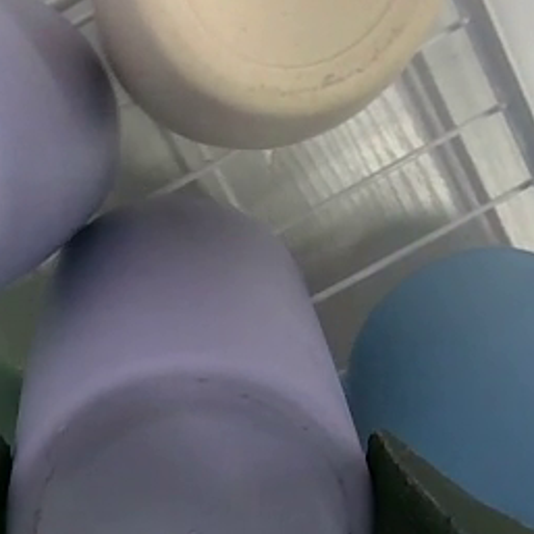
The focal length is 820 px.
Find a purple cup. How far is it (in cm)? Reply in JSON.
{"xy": [192, 489], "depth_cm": 12.8}
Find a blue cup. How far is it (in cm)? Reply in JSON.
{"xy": [497, 364], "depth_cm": 18.7}
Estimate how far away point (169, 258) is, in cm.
17.5
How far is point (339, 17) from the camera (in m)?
0.130
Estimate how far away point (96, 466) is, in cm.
12.7
